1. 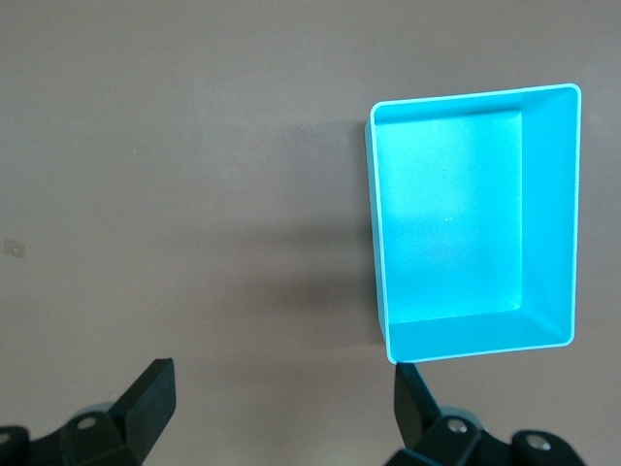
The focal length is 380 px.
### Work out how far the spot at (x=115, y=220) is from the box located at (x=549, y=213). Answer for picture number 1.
23.6 inches

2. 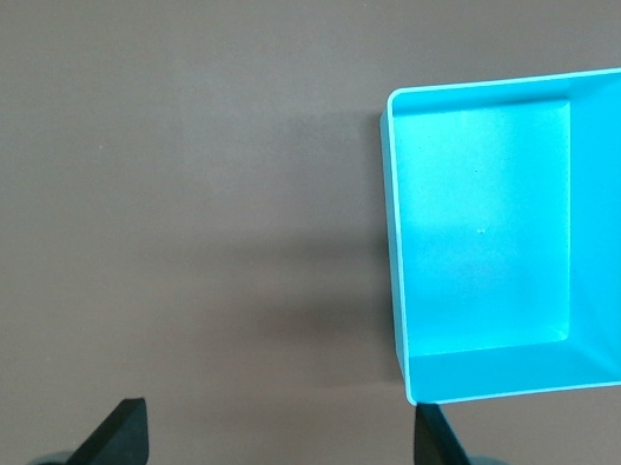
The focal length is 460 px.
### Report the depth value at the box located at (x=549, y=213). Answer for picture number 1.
19.5 inches

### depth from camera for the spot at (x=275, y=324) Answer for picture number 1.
22.4 inches

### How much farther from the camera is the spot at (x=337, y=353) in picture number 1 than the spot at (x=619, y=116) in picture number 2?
4.8 inches

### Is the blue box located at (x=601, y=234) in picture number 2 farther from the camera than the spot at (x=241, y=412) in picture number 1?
no

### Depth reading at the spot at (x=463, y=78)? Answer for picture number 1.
20.3 inches

